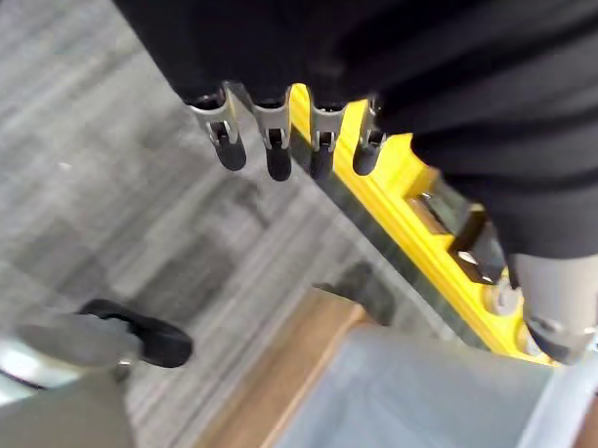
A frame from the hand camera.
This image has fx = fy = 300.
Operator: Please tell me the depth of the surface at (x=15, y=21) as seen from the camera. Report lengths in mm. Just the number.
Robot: 483
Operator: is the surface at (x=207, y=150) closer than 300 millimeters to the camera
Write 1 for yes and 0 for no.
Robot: 0
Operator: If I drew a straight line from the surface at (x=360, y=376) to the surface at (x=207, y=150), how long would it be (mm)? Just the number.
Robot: 466
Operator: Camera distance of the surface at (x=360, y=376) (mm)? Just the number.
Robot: 428
